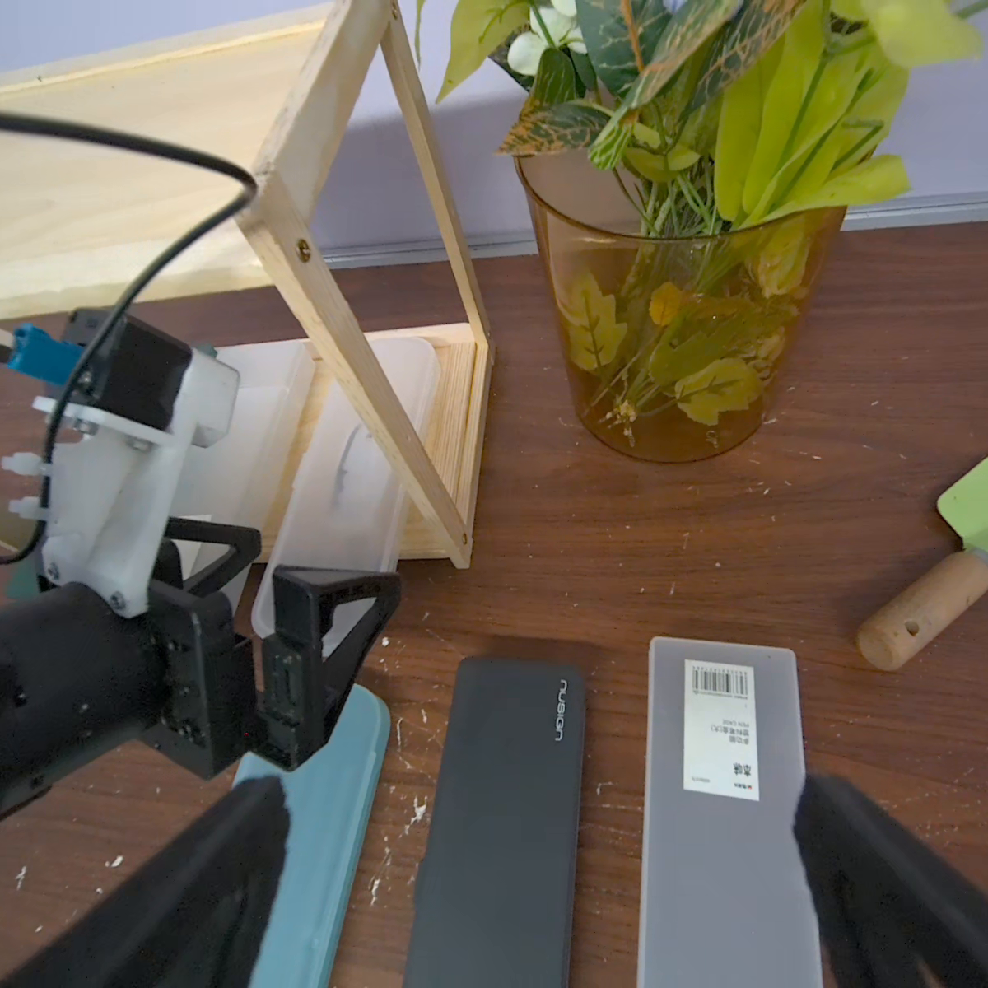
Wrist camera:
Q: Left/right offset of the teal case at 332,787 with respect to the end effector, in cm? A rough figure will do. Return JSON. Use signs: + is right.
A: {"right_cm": -10}
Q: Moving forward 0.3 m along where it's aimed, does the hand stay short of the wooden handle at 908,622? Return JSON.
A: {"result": false}
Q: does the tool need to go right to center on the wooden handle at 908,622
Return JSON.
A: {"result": true}
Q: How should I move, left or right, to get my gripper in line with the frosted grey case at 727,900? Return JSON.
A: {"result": "right"}
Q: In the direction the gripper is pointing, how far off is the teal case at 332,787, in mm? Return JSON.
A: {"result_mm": 134}
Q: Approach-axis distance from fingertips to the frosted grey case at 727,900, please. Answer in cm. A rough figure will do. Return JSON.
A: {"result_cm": 8}
